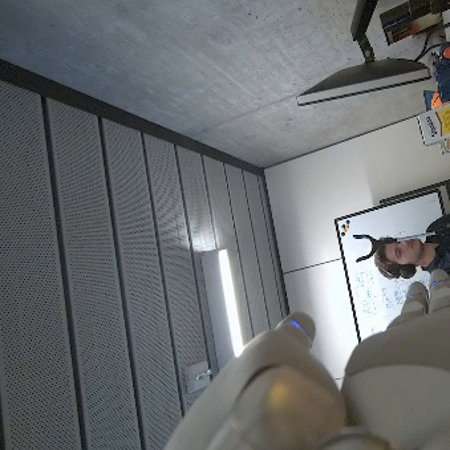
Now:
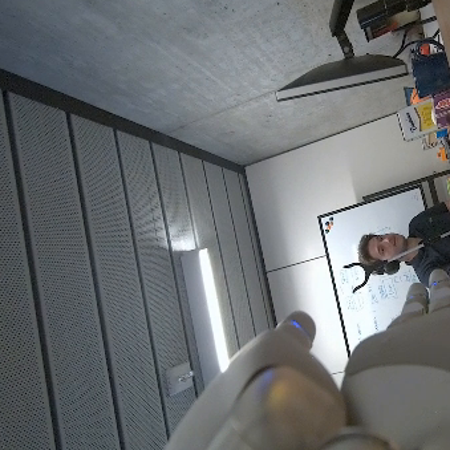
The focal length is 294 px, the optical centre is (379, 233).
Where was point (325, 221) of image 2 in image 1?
[342, 223]
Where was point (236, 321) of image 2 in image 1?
[253, 322]
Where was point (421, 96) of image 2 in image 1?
[443, 100]
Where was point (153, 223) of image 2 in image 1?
[176, 224]
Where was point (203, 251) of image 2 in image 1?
[223, 252]
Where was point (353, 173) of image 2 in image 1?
[371, 176]
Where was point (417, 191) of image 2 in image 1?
[434, 195]
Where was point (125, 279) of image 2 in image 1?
[149, 278]
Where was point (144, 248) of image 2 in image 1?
[167, 249]
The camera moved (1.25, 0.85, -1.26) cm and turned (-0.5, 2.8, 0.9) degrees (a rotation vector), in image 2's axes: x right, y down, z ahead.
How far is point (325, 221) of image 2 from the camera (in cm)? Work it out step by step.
Match in image 1: (342, 223)
Lens distortion: small
With the camera's turn undone = (342, 223) rotated by (0.5, -2.8, -0.9) degrees = (327, 221)
Parallax in x = 327 - 325 = 2 px, too small to triangulate
Depth: about 210.8 cm
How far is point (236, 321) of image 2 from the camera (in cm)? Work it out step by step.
Match in image 1: (253, 322)
Lens distortion: small, but non-square pixels can throw off triangulation
Depth: about 197.6 cm
